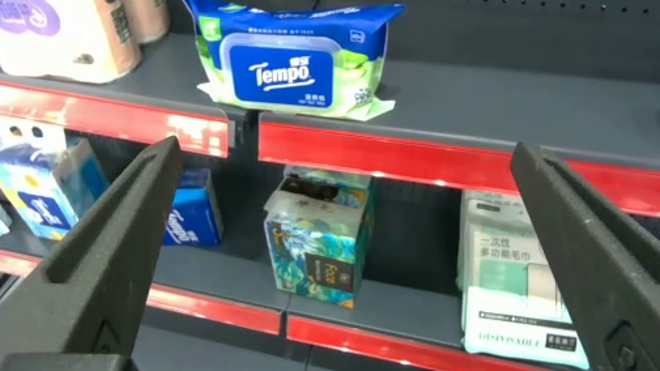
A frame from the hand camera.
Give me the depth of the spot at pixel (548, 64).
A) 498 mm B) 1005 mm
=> A)
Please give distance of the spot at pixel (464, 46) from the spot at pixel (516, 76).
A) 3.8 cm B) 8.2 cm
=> B)
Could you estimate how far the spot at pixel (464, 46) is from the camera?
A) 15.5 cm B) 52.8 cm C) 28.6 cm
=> B)
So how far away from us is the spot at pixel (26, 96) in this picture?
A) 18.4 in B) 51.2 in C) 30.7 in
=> A)
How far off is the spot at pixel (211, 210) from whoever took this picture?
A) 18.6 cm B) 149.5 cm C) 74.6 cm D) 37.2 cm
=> C)
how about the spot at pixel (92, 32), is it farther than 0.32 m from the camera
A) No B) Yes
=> B)
